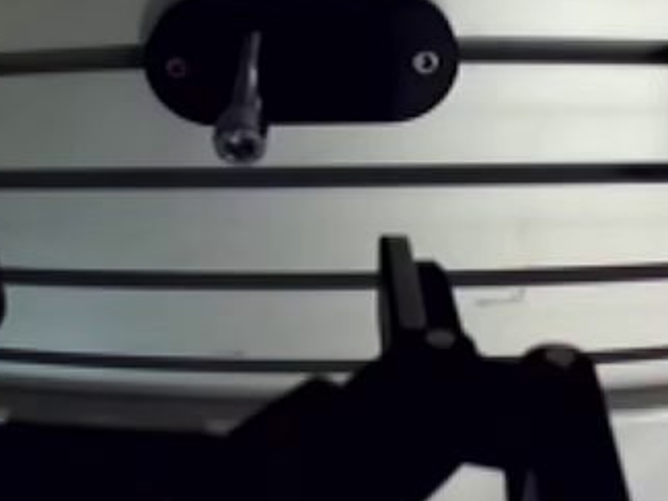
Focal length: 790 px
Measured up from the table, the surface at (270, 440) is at 18.3 centimeters.
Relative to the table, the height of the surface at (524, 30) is 0.0 centimeters.
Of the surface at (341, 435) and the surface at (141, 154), the surface at (341, 435) is higher.
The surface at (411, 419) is 17.3 centimeters above the table.
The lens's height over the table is 24.6 centimeters.
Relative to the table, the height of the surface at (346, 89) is 2.0 centimeters.
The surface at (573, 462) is 18.4 centimeters above the table.
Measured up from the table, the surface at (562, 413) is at 17.3 centimeters.
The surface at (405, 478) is 17.7 centimeters above the table.
